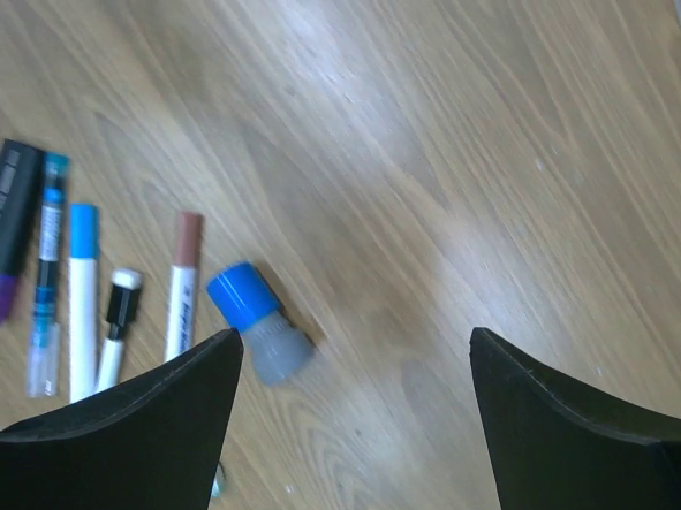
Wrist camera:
Only counting the approach direction, the purple highlighter at (21, 160) is forward of the fingertip plane by 0.13 meters.
Only counting the approach direction, the blue-and-white pen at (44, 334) is forward of the fingertip plane by 0.06 meters.
For the fingers to line up with the purple highlighter at (21, 160), the hand should shift 0.19 meters to the left.
For alignment with the blue-and-white pen, the direction of travel is left.
